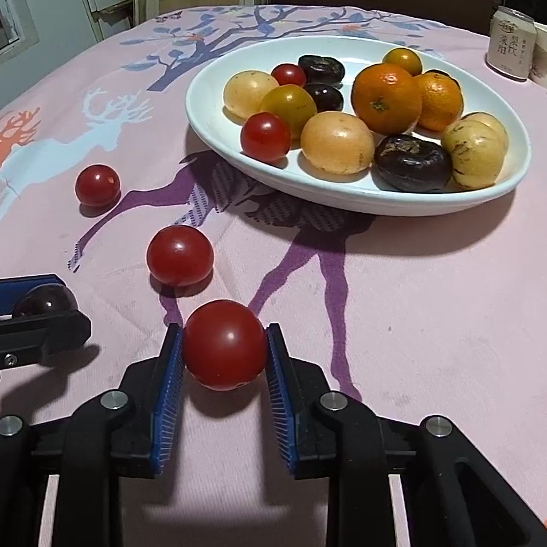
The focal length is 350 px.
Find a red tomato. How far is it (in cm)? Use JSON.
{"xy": [224, 344], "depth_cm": 10.6}
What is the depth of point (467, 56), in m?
0.344
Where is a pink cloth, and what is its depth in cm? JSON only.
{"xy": [495, 316], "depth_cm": 13.3}
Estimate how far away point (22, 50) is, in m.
1.058
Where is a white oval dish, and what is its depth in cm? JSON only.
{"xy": [364, 192], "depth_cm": 14.5}
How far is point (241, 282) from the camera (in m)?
0.172
